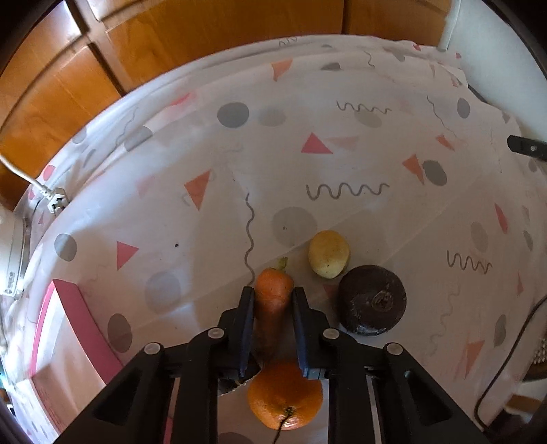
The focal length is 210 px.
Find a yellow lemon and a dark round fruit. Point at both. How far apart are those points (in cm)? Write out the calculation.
Yellow lemon: at (329, 253), depth: about 11.6 cm
Dark round fruit: at (373, 300), depth: about 10.2 cm
Gap in the image plane: about 3.4 cm
Depth gap = 11.6 - 10.2 = 1.4 cm
Straight-line distance = sqrt(gap in the image plane^2 + depth gap^2) = sqrt(3.4^2 + 1.4^2) = 3.7 cm
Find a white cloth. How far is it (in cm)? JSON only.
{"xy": [342, 154], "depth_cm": 16.2}
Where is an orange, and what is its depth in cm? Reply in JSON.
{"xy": [285, 398], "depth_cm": 7.7}
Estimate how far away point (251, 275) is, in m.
0.13
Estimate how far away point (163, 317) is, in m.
0.12
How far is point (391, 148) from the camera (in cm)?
16.2
